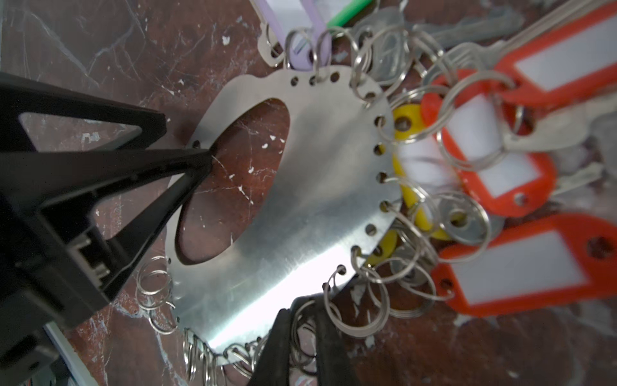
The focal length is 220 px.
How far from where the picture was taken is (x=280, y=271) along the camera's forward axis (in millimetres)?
103

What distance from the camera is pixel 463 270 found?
75 millimetres

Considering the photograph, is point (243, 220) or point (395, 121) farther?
point (243, 220)

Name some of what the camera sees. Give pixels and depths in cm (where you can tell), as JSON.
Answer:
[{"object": "yellow tag", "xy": [406, 123], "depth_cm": 8.4}, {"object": "keyring", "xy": [317, 200]}]

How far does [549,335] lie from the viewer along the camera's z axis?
0.068m

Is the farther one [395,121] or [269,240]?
[269,240]

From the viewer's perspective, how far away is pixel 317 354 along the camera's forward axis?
72mm

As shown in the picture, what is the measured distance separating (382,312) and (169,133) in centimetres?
16.3

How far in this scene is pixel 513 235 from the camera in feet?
0.230

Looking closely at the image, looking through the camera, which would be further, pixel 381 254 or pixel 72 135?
pixel 72 135

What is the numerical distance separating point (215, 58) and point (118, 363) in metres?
0.246

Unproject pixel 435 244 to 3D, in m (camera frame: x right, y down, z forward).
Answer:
(0.050, 0.018, 0.081)

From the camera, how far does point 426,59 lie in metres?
0.081

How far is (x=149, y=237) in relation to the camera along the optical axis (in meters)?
0.107

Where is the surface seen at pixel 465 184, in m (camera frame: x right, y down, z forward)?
(0.056, -0.003, 0.074)

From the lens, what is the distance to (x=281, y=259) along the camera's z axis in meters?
0.103

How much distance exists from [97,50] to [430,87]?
0.273 meters

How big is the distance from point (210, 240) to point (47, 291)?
2.73 inches
